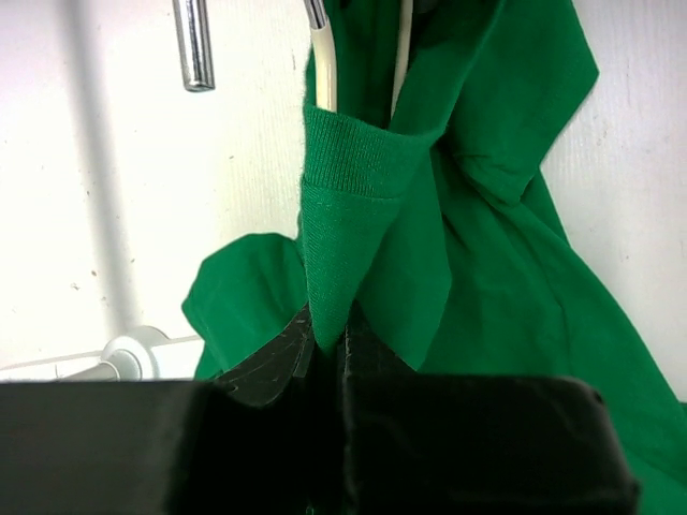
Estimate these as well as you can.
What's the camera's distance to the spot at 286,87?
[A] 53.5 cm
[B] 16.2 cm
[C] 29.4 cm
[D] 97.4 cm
[C]
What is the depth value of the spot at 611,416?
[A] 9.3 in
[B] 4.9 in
[A]
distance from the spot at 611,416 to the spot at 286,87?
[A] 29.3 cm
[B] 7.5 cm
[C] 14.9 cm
[A]
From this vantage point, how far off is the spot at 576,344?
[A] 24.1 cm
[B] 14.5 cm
[A]
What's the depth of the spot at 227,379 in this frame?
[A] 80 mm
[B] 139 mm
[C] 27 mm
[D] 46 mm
[A]
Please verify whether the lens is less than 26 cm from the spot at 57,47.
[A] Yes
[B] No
[B]
